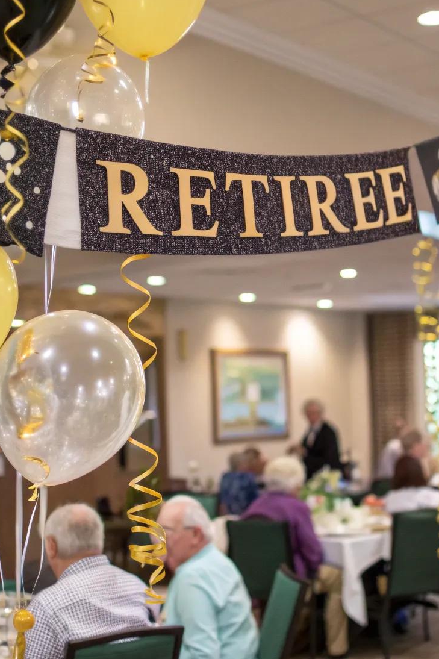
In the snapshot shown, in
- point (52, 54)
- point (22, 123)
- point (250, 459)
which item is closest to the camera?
point (22, 123)

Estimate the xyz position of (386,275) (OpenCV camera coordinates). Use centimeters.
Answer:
(172, -55, 1059)

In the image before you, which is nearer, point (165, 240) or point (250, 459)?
point (165, 240)

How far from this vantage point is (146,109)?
4.70 meters

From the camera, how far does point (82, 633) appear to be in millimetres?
3229

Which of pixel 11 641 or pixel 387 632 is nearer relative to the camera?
pixel 11 641

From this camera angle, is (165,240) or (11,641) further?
(11,641)

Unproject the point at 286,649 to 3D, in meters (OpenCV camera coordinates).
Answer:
(0.24, 1.15, 3.73)

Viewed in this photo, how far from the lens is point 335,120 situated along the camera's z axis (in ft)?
19.1

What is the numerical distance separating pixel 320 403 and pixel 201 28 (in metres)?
6.93

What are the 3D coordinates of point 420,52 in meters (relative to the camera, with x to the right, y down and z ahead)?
(1.05, -1.44, 5.33)

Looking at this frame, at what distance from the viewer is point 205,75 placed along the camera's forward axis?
16.6 ft

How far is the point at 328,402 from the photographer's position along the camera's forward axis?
48.0ft

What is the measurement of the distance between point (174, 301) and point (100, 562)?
8.73m

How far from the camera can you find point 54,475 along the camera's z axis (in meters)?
1.89

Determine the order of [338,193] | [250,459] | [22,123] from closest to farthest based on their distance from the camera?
[22,123] < [338,193] < [250,459]

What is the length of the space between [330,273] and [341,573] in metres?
4.27

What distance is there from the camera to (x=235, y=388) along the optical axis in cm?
1274

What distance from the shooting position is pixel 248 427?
1289 cm

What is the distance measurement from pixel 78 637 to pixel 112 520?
5.65 m

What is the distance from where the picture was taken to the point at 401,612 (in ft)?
23.9

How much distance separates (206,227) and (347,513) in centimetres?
542

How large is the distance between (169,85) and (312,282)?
631cm
